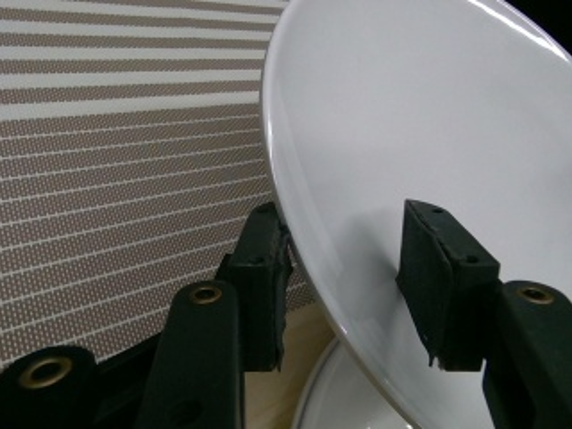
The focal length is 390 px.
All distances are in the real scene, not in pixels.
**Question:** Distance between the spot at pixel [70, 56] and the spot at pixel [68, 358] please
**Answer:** Approx. 25.0 cm.

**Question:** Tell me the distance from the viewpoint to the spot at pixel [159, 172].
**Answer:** Approx. 23.6 cm.

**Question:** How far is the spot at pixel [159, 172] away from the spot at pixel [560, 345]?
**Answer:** Approx. 22.0 cm.

